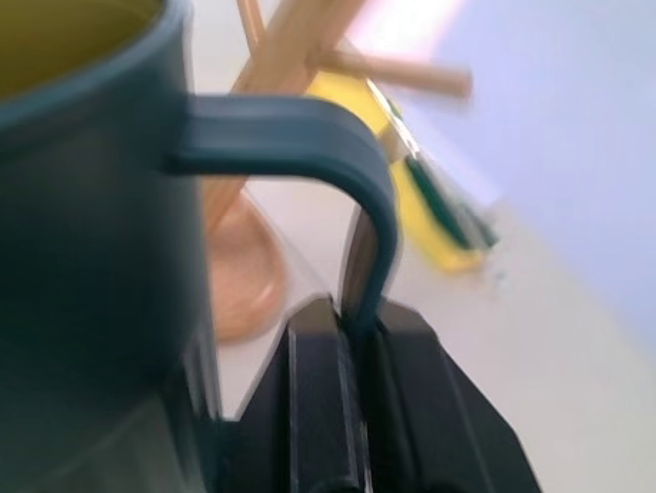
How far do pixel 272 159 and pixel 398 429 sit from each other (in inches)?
1.37

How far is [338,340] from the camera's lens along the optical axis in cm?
7.7

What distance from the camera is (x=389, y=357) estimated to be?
0.073 metres

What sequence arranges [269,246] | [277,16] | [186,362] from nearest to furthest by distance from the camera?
[186,362] → [277,16] → [269,246]

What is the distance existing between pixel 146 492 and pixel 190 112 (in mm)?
60

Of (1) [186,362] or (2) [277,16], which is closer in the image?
(1) [186,362]

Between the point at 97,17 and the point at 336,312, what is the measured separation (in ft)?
0.210

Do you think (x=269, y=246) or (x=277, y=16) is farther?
(x=269, y=246)

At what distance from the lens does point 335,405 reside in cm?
6.6

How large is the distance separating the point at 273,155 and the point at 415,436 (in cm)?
3.6

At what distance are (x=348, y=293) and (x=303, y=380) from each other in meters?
0.020

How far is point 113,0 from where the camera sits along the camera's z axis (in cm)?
9.3

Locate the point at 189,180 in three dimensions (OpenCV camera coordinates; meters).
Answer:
(-0.018, -0.009, 0.073)

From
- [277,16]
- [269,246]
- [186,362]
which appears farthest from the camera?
[269,246]

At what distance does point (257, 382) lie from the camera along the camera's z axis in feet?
0.238

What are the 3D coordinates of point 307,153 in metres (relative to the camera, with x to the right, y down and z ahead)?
(-0.002, -0.011, 0.068)

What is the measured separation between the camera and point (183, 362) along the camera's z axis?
3.26 inches

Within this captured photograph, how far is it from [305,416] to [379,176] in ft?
0.099

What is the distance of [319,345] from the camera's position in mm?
75

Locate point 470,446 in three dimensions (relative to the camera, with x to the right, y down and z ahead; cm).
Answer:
(1.6, 2.2, 6.3)

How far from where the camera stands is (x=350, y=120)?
0.249ft

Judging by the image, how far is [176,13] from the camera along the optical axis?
2.87 inches

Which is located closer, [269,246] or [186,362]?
[186,362]
